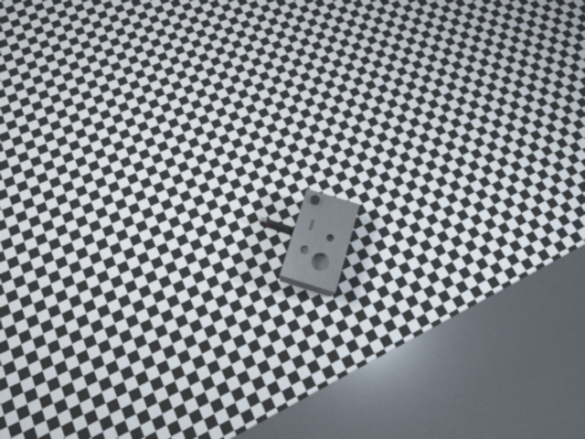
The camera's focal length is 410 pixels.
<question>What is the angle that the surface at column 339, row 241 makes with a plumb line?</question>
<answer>approximately 90 degrees</answer>
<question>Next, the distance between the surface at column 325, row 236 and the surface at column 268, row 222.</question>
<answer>approximately 4 in</answer>
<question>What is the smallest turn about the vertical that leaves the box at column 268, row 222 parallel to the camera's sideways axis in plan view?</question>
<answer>approximately 18 degrees</answer>
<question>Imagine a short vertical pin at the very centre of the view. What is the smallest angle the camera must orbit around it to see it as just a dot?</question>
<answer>approximately 16 degrees</answer>
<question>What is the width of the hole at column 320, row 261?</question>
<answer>approximately 1 in</answer>
